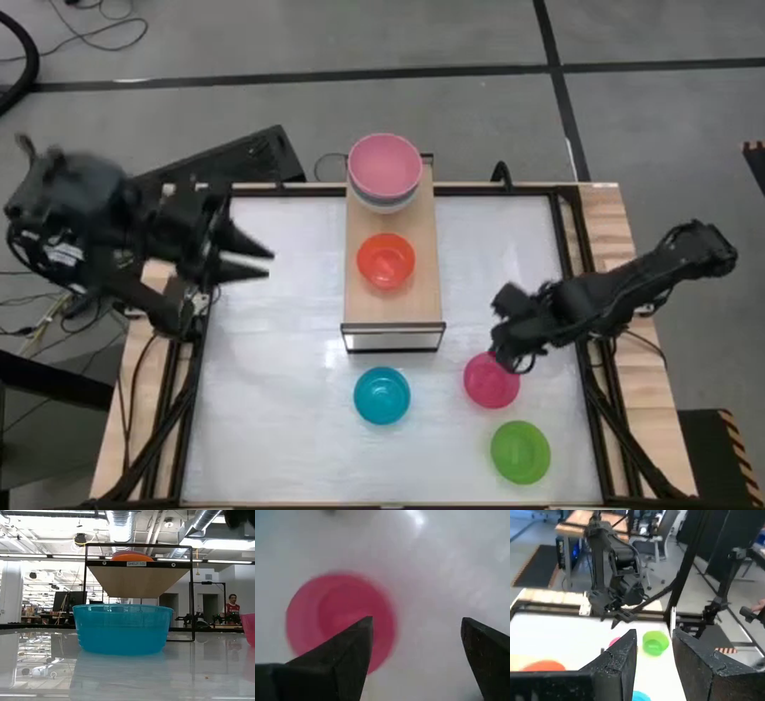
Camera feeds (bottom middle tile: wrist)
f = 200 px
Does aligning the hand with the magenta bowl at (339, 618) involve moving right? (yes/no)
No.
